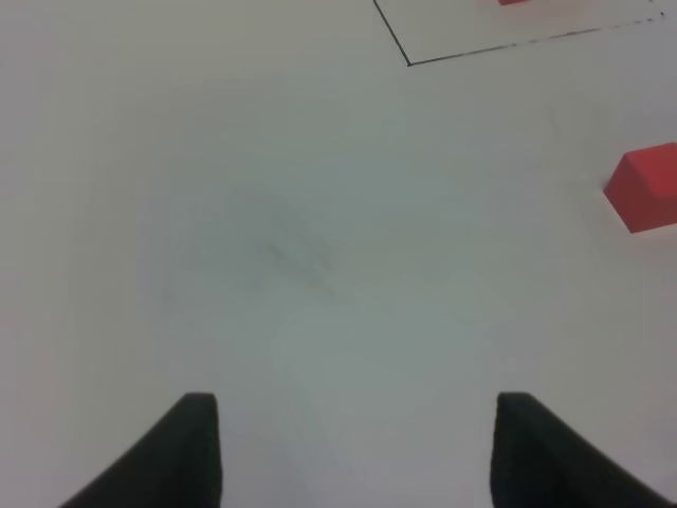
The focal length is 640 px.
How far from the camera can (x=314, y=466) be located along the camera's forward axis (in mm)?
342

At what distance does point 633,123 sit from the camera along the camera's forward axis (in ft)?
1.651

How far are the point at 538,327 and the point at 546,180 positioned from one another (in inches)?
4.89

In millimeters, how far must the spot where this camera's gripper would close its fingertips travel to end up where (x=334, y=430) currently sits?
239

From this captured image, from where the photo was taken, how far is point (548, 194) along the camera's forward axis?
459 millimetres

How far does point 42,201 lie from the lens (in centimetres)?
44.1

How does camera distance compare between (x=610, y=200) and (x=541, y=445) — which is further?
(x=610, y=200)

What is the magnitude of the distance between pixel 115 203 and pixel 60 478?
18.6 cm

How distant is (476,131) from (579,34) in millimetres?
161

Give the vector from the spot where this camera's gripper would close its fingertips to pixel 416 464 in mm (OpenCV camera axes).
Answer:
(35, 80, 221)

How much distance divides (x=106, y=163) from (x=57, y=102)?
80 millimetres

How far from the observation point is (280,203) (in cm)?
44.6

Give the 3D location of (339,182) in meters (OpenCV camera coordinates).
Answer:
(-0.004, -0.054, 0.460)

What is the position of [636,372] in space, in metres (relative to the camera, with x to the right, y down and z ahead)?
(0.172, 0.067, 0.381)

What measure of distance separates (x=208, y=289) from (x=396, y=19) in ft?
1.028

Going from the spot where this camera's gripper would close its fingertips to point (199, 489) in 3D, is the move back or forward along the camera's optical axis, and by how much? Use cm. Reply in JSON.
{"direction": "back", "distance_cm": 1.8}

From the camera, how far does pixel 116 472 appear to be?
0.297 feet

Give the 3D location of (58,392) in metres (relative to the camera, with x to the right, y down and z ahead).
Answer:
(-0.160, 0.075, 0.362)

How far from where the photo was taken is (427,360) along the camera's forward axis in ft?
1.247

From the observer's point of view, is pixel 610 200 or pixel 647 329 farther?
pixel 610 200

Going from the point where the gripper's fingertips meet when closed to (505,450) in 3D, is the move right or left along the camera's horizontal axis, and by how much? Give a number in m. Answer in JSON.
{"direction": "right", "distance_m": 0.025}

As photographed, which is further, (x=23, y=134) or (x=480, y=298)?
(x=23, y=134)

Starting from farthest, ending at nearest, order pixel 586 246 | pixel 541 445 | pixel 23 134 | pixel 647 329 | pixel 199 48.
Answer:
1. pixel 199 48
2. pixel 23 134
3. pixel 586 246
4. pixel 647 329
5. pixel 541 445

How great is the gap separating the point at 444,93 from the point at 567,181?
0.401 ft

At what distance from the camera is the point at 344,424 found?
35.6cm

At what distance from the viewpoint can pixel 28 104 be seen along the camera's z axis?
496mm

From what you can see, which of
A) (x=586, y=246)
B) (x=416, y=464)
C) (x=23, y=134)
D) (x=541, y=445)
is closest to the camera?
(x=541, y=445)
